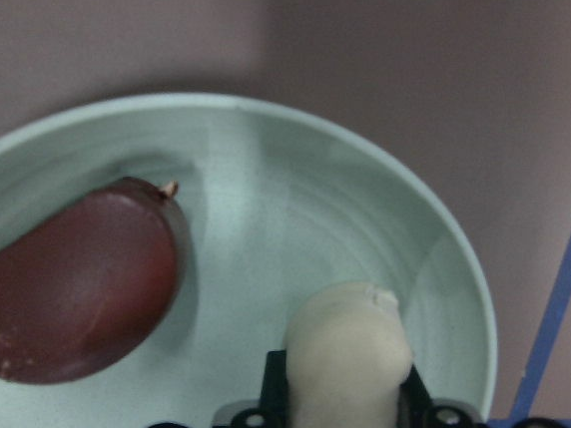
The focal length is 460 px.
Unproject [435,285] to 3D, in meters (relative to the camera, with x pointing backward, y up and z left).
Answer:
(-0.159, -0.025, -0.052)

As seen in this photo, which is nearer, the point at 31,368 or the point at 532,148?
the point at 31,368

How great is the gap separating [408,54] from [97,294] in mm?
118

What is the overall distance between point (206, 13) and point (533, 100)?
11.6cm

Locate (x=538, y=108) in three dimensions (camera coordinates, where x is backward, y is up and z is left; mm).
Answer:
(-162, 38, -91)

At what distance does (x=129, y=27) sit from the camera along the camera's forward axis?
0.443 feet

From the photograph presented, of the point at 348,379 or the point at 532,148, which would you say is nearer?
the point at 348,379

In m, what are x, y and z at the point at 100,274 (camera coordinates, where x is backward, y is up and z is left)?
(-0.115, -0.015, 0.045)

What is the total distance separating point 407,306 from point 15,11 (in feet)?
0.508

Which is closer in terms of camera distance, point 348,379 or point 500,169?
point 348,379

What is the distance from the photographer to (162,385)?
16.7 centimetres

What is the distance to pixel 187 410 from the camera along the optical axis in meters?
0.171

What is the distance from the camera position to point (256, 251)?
158 mm

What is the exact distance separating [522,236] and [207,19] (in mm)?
139

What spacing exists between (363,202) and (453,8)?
69mm

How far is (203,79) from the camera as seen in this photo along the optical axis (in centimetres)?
14.2

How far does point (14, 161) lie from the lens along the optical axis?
122 millimetres

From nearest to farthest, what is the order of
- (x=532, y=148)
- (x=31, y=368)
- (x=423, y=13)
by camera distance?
(x=31, y=368), (x=423, y=13), (x=532, y=148)

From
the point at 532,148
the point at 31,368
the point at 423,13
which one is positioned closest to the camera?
the point at 31,368

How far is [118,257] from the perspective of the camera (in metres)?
0.116

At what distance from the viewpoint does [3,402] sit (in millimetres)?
157

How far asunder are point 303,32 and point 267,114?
0.036m

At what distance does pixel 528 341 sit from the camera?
0.192m
